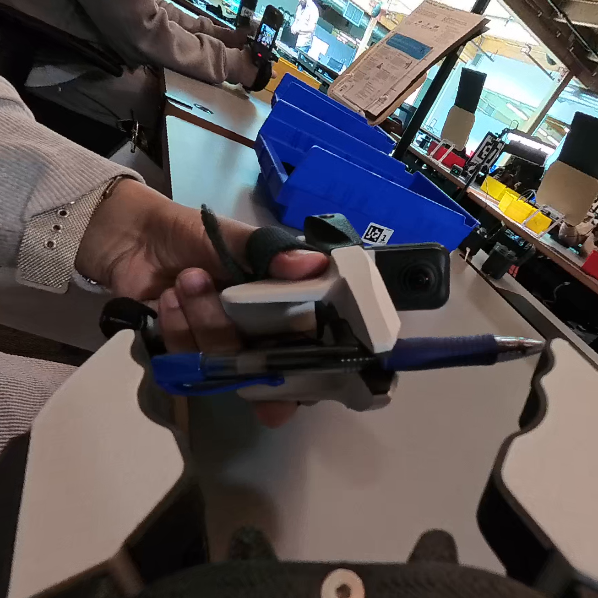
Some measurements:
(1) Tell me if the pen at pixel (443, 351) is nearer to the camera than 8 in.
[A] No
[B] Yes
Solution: [B] Yes
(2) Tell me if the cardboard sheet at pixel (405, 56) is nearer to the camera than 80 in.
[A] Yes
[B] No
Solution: [A] Yes
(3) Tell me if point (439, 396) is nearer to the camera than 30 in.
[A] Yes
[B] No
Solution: [A] Yes
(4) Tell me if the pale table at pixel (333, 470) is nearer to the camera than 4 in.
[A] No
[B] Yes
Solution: [A] No
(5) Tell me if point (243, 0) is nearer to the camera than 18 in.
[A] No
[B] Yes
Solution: [A] No
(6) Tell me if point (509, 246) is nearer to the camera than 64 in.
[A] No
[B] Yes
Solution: [A] No
